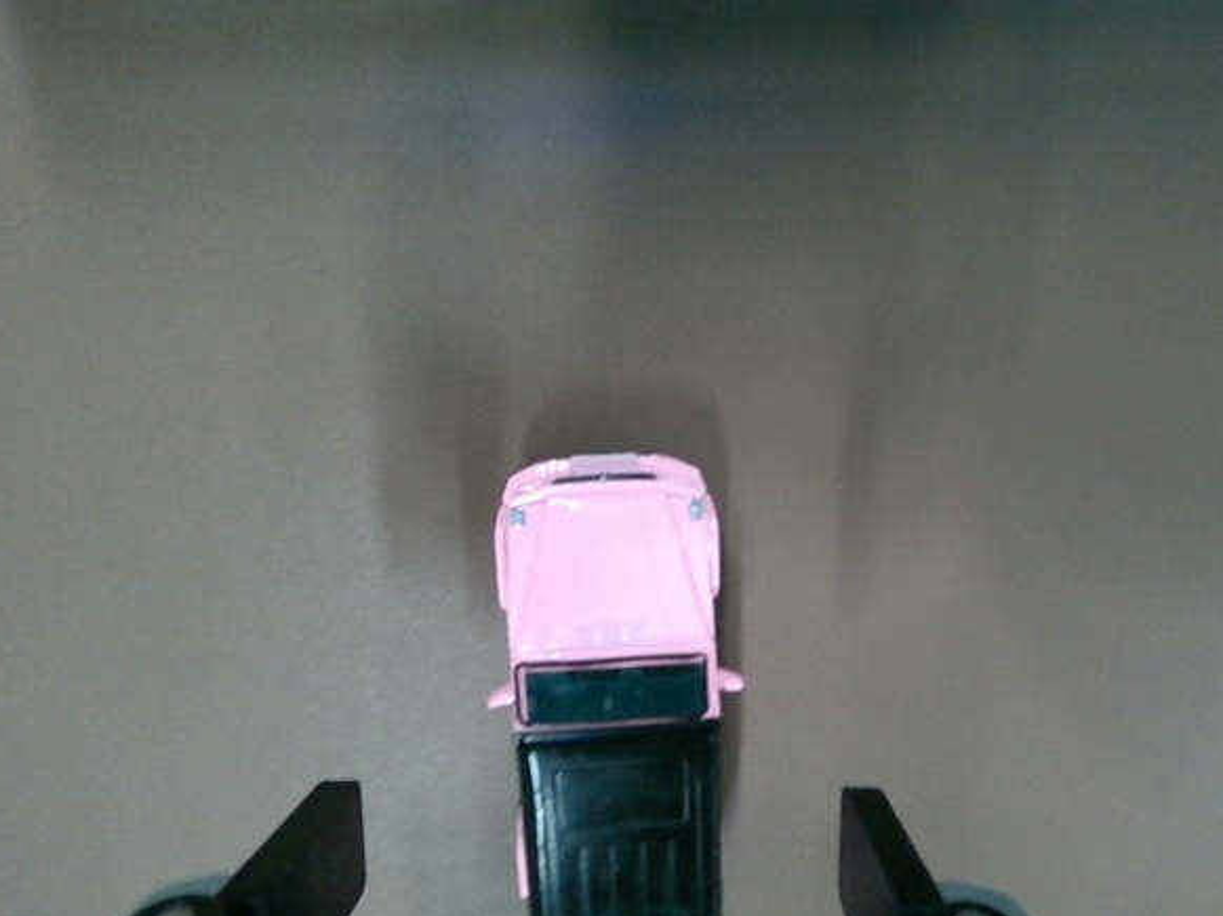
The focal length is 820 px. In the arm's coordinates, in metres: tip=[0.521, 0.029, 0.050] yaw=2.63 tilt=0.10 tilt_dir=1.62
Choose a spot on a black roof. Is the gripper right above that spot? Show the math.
Black roof: at (619, 872)
Where the gripper would land: (608, 805)
Offset right in the picture ≈ 0.002 m
Offset up in the picture ≈ -0.014 m
Picture right, in the arm's axes = (cos(yaw), sin(yaw)) = (cos(2.63), sin(2.63)) = (-0.872, 0.490)
Picture up, in the arm's axes = (-sin(yaw), cos(yaw)) = (-0.490, -0.872)
Move = offset right × picture right + offset up × picture up = 0.002 × (-0.872, 0.490) + (-0.014) × (-0.490, -0.872) = (0.005, 0.013) m
Goal = tip + move = (0.521, 0.029) + (0.005, 0.013) = (0.526, 0.042) m
Length of the move = √(0.005² + 0.013²) = 0.014 m
Lined up (within 0.02 m)? 0.014 < 0.02, so yes
